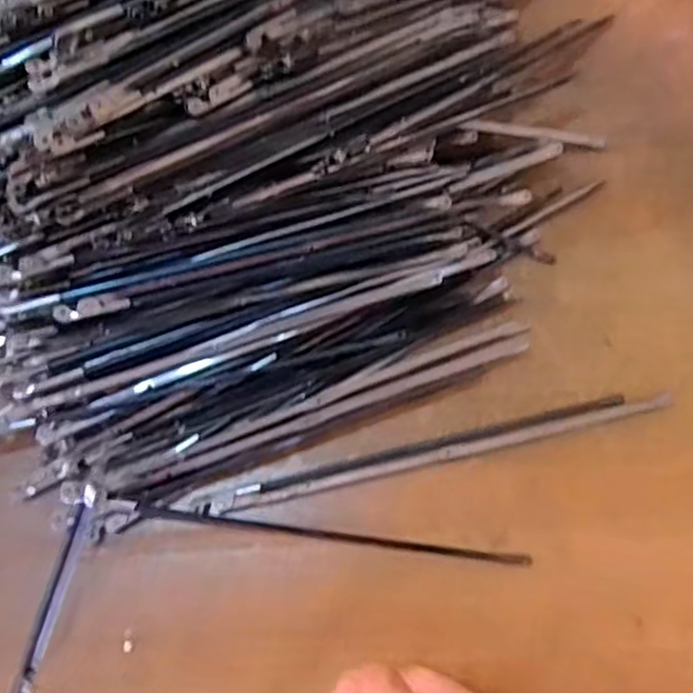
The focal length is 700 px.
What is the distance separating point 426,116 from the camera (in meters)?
0.274

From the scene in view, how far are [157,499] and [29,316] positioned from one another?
0.085 metres

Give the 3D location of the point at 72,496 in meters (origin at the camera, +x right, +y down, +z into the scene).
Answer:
(-0.103, 0.054, 0.278)

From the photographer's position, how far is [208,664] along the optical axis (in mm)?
275

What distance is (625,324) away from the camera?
0.295m

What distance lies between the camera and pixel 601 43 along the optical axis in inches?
12.98

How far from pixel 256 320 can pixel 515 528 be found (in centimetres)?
12.5

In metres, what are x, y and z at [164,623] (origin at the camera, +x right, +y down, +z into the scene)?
(-0.066, 0.097, 0.279)

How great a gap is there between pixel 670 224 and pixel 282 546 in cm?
20.9

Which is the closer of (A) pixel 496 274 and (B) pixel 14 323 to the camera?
(B) pixel 14 323

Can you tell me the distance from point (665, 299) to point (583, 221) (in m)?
0.046

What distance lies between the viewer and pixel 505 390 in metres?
0.291

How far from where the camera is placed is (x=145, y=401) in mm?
285

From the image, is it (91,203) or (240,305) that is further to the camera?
(240,305)

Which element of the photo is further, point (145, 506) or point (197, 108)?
point (145, 506)

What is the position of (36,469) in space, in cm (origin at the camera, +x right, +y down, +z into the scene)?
(-12.1, 4.5, 28.5)

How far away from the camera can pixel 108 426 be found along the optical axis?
0.286 metres

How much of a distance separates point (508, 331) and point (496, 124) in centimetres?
9.1

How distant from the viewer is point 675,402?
28.5cm

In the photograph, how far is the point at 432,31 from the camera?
11.05 inches

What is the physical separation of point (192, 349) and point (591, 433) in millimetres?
159
